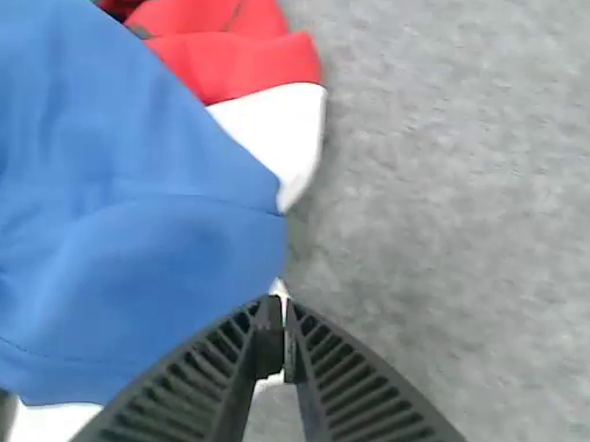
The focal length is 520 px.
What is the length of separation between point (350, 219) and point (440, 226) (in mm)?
47

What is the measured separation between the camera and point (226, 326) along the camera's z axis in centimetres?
12.1

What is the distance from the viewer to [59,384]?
0.188m

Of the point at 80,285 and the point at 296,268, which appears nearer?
the point at 80,285

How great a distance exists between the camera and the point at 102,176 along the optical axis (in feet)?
0.665

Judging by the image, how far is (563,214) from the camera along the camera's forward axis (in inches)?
10.88

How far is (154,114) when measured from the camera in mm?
211

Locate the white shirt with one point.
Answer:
(278, 126)

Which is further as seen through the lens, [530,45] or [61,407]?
[530,45]

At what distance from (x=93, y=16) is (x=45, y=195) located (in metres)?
0.080

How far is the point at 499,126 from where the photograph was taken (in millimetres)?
299

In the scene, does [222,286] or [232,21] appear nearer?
[222,286]

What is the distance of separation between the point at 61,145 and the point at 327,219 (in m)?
0.123

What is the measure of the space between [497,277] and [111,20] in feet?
0.699

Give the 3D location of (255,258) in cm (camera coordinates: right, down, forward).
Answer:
(-1.5, 1.4, 20.0)

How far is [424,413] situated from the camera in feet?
0.296

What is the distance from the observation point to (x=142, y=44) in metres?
0.230

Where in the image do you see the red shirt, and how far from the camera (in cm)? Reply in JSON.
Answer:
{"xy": [213, 27], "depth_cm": 27.5}

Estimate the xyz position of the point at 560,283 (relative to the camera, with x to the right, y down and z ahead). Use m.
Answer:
(0.133, 0.031, 0.259)
